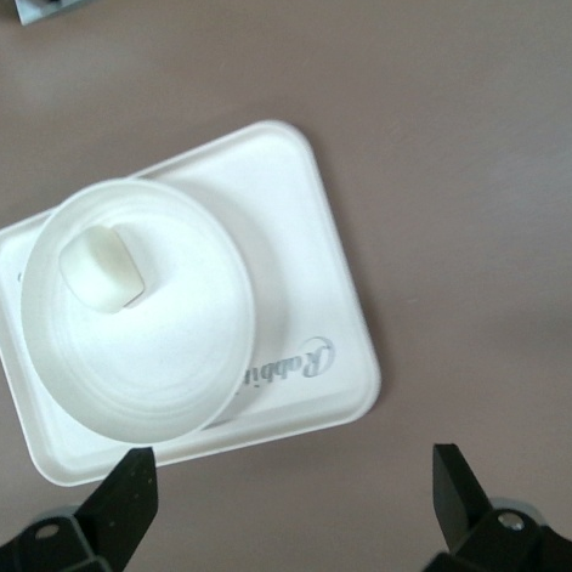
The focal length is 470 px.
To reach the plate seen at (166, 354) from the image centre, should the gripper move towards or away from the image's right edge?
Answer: away from
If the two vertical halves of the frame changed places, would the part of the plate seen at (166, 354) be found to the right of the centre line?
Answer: yes
